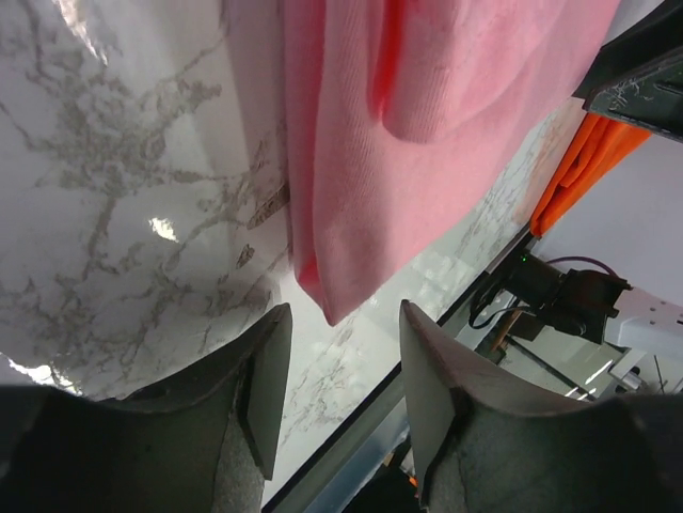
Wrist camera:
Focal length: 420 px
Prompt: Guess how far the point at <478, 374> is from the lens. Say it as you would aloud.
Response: Nine centimetres.

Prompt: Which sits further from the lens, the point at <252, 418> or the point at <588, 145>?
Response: The point at <588, 145>.

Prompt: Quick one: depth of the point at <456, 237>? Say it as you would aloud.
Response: Thirty centimetres.

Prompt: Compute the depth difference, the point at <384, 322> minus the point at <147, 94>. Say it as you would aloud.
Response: Twenty-one centimetres.

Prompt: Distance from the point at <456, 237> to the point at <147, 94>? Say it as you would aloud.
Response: Twenty-six centimetres.

